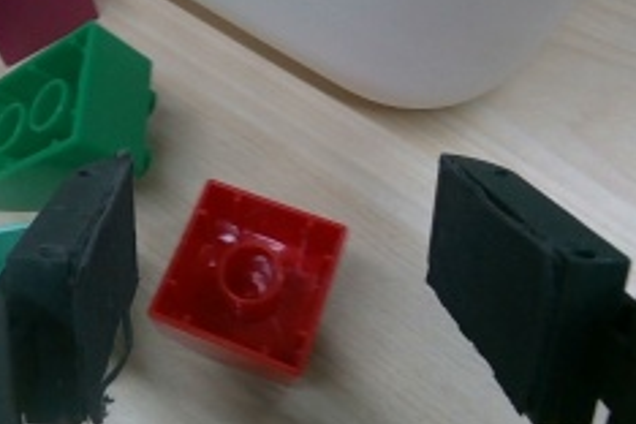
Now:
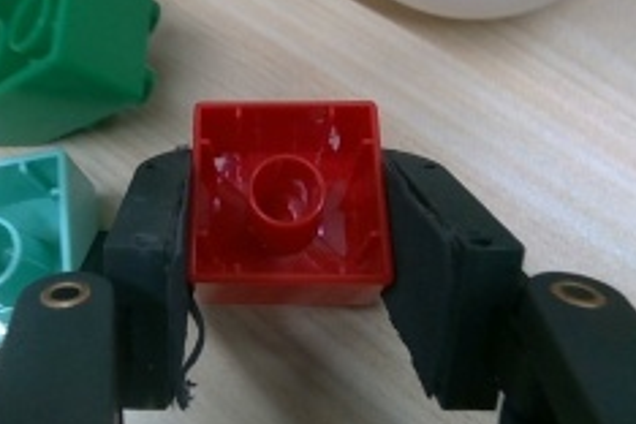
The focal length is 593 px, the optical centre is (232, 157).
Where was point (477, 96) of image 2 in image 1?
[420, 171]
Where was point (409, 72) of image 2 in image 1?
[364, 150]
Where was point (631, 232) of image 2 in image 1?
hidden
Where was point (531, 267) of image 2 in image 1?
hidden
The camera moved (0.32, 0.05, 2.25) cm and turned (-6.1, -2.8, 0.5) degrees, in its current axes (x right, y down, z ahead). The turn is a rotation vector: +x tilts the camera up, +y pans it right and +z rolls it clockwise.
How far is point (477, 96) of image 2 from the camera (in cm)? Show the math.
Same point in image 1: (420, 171)
Lens distortion: small
With the camera's turn undone = (420, 171) rotated by (6.1, 2.8, -0.5) degrees = (453, 106)
Disparity in x = 453 − 477 = -24 px
Pixels from centre = 453 − 232 = 221 px
Depth = (focal length × move right − pixels from centre × move ahead) ÷ disparity = (593 × 0.32 − 221 × 2.25) ÷ (-24) = (189.76 − 497.25) ÷ (-24) = -307.49 ÷ (-24) = 12.8 cm
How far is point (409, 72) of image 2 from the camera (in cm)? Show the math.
Same point in image 1: (364, 150)
Lens distortion: small
With the camera's turn undone = (364, 150) rotated by (6.1, 2.8, -0.5) degrees = (396, 85)
Disparity in x = 396 − 409 = -13 px
Pixels from centre = 396 − 232 = 164 px
Depth = (focal length × move right − pixels from centre × move ahead) ÷ disparity = (593 × 0.32 − 164 × 2.25) ÷ (-13) = (189.76 − 369) ÷ (-13) = -179.24 ÷ (-13) = 13.8 cm
